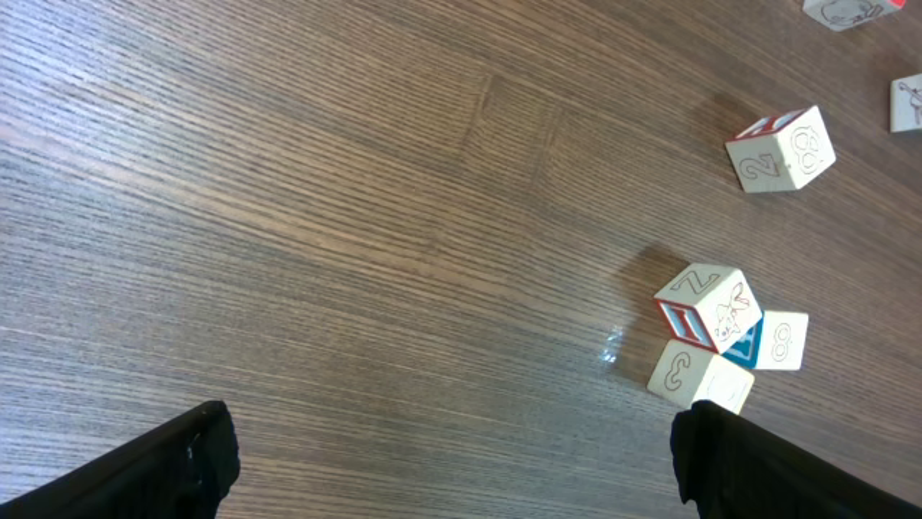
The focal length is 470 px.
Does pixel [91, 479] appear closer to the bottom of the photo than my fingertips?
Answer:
Yes.
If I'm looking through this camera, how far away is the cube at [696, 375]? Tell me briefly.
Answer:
I'd estimate 21.9 centimetres.
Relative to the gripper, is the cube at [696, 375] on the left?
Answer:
No
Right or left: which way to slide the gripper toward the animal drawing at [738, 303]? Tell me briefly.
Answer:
From what I can see, right.
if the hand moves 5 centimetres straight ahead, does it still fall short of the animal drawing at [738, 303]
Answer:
Yes
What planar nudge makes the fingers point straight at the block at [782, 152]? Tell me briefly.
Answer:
Shift it 15.0 centimetres to the right and 2.3 centimetres up.
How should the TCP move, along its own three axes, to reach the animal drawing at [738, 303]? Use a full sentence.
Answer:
Move 12.8 centimetres to the right, 4.1 centimetres down and 11.5 centimetres forward.
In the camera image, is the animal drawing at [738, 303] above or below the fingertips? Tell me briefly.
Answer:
The animal drawing at [738, 303] appears above the fingertips in the camera image.
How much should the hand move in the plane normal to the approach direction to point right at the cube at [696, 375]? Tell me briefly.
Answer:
It's 11.1 centimetres to the right and 7.3 centimetres down.
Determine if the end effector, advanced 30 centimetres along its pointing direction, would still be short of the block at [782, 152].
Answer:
No
